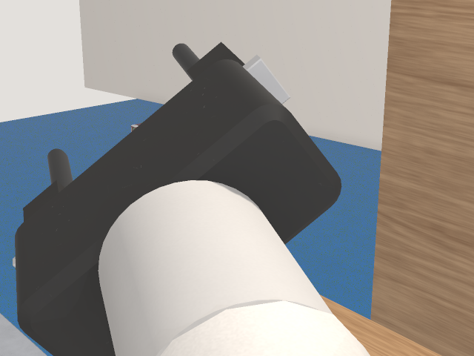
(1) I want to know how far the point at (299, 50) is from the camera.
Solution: approx. 387.8 centimetres
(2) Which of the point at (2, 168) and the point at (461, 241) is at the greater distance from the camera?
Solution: the point at (2, 168)
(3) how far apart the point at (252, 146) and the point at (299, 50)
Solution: approx. 372.3 centimetres
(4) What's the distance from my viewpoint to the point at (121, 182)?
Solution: approx. 24.4 centimetres
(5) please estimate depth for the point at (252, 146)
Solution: approx. 22.3 centimetres
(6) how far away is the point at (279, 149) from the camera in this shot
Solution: approx. 22.6 centimetres
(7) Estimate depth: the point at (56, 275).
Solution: approx. 22.6 centimetres
